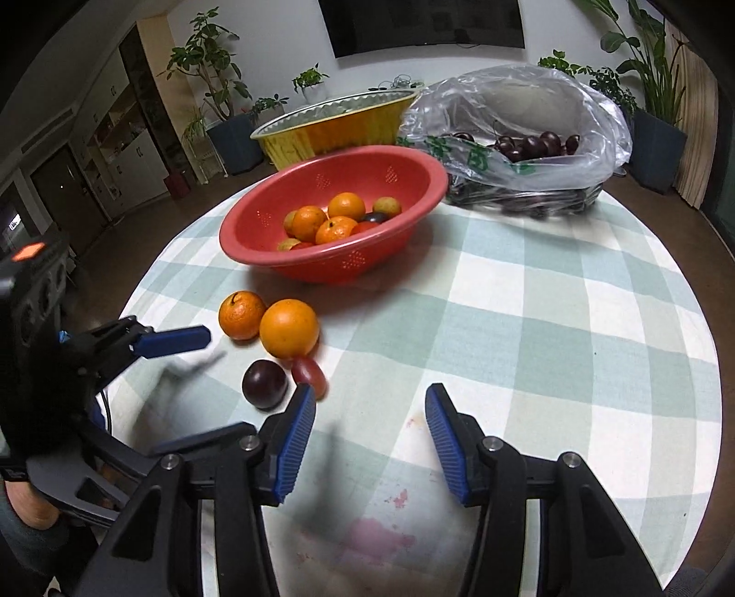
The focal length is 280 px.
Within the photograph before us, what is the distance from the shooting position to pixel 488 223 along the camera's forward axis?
0.232 metres

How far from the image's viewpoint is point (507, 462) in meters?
0.066

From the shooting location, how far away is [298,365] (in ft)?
0.523

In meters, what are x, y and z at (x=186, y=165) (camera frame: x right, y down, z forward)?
(-1.968, -1.667, 2.244)

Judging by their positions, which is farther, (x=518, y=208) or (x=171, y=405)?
(x=518, y=208)

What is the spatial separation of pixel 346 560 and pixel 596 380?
0.563ft

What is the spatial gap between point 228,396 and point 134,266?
2285 millimetres

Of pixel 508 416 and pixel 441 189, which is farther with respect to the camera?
pixel 441 189

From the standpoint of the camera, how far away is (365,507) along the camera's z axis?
0.383 ft

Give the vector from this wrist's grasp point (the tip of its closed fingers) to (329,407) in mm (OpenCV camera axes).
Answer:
(-24, 15, 27)

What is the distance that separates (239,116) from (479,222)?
237.4 centimetres

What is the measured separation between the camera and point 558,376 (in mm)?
136

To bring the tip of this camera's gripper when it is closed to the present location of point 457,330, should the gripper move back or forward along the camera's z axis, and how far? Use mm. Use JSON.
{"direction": "forward", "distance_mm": 42}

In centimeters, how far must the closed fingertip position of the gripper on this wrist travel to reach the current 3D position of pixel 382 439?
2.9

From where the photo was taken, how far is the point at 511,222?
9.03 inches

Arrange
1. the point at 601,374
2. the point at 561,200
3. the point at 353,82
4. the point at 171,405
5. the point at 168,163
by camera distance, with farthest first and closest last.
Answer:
1. the point at 168,163
2. the point at 353,82
3. the point at 561,200
4. the point at 171,405
5. the point at 601,374

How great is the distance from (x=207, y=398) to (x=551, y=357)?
23.2cm

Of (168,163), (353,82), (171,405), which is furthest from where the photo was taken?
(168,163)

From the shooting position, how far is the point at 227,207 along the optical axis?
0.393 metres

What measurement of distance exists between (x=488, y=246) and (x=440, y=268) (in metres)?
0.050

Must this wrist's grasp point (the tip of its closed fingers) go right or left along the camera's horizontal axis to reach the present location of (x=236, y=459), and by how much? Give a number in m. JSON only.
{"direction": "left", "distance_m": 0.038}

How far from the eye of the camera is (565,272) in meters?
0.182

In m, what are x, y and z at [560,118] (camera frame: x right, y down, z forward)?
(0.234, -0.245, 0.216)

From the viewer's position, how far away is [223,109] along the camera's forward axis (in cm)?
171.2

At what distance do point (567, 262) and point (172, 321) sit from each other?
1.223ft

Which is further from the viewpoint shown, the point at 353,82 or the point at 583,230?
the point at 353,82

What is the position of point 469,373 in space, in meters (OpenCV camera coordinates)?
(0.058, 0.031, 0.152)
